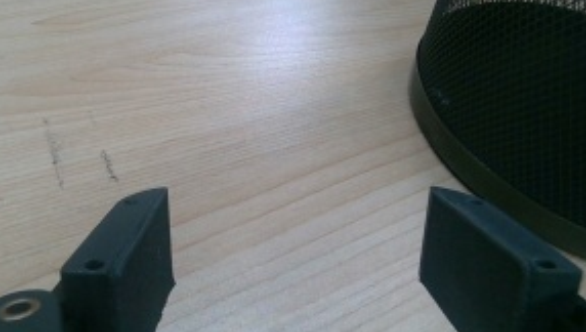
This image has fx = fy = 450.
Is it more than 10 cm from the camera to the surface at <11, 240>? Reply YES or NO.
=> YES
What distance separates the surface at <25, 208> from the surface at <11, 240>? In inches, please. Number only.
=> 0.6
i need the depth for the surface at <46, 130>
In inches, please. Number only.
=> 7.7
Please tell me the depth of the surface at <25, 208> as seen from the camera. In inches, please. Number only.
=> 6.7
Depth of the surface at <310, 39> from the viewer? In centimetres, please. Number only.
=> 27.5
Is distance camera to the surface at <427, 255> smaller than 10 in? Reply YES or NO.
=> YES
